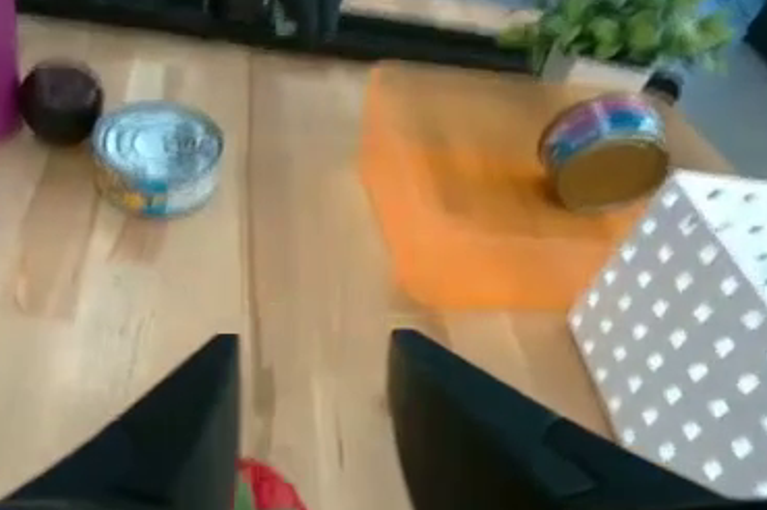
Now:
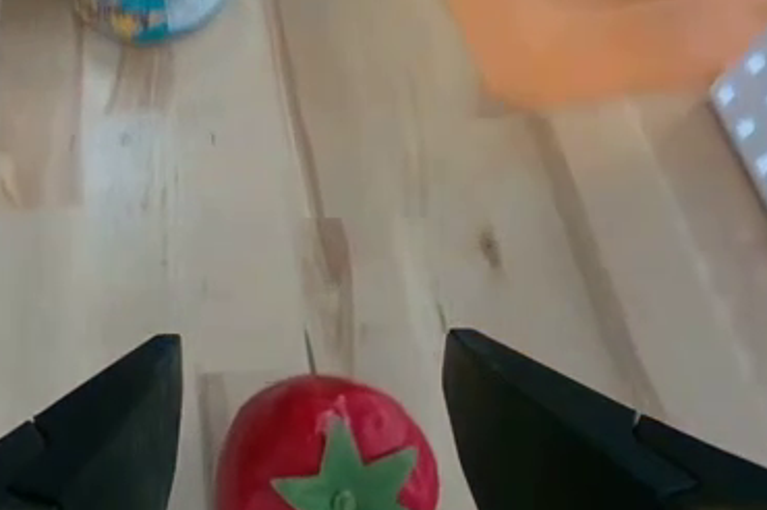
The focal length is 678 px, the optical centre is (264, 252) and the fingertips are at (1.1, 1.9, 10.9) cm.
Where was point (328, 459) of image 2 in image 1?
[234, 507]
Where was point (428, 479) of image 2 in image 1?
out of view
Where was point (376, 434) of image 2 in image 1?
[269, 494]
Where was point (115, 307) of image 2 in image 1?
[83, 403]
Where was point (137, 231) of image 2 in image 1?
[113, 348]
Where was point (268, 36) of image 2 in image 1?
[239, 227]
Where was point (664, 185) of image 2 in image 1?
[527, 380]
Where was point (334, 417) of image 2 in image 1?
[242, 478]
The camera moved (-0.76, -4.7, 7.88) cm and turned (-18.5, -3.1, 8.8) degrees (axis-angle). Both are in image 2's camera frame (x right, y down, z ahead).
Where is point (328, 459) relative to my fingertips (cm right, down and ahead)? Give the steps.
In image 1: (234, 507)
Lens distortion: small
With the camera's turn undone = (234, 507) rotated by (18.5, 3.1, -8.8) degrees = (292, 277)
Disparity in y = 277 - 459 = -182 px
Pixels from centre = 277 - 252 = 25 px
Depth = (focal length * move down - pixels from centre * move ahead) / disparity = (678 * (-4.7) - 25 * 7.88) / (-182) = (-3186.6 - 197) / (-182) = -3383.6 / (-182) = 18.6 cm
Right of the camera = (x - centre x) * depth / focal length = (328 - 264) * 18.6 / 678 = 1.8 cm
Down from the camera = (y - centre y) * depth / focal length = (459 - 252) * 18.6 / 678 = 5.7 cm
From the fingertips = (right, down, depth) - fingertips = (1.8, 5.7, 18.6) - (1.1, 1.9, 10.9) = (0.7, 3.8, 7.7) cm
Would closing now pinch that exact spot? no
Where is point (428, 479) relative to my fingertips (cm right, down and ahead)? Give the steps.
In image 1: out of view, so can't triangulate
Estimated depth: about 19.2 cm
Right of the camera = (x - centre x) * depth / focal length = (428 - 264) * 19.2 / 678 = 4.6 cm
Down from the camera = (y - centre y) * depth / focal length = (479 - 252) * 19.2 / 678 = 6.4 cm
From the fingertips = (right, down, depth) - fingertips = (4.6, 6.4, 19.2) - (1.1, 1.9, 10.9) = (3.5, 4.5, 8.3) cm
Would closing now pinch that exact spot? no
